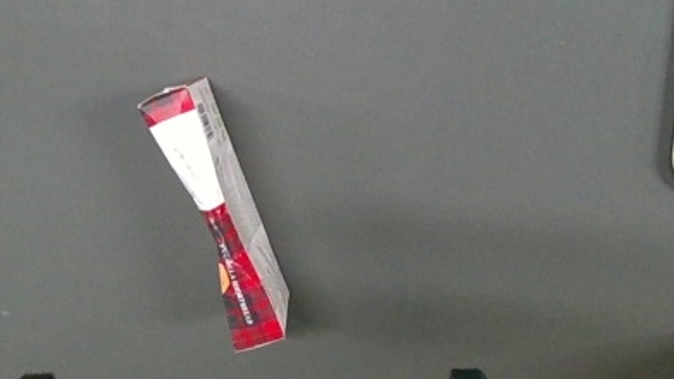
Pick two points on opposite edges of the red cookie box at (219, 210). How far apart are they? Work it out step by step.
Actual size ≈ 21.4 cm
Opposite edges: (170, 88), (273, 343)
Size in the image = sqrt((273 - 170)^2 + (343 - 88)^2) = 275 px
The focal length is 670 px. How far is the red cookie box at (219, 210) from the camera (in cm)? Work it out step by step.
Distance = focal length * actual size / size in the image = 670 * 21.4 / 275 = 52.1 cm
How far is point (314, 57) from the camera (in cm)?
57.9
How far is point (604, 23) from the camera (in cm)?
56.0
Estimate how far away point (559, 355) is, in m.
0.620
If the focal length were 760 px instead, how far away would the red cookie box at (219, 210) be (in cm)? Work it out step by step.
Distance = focal length * actual size / size in the image = 760 * 21.4 / 275 = 59.1 cm
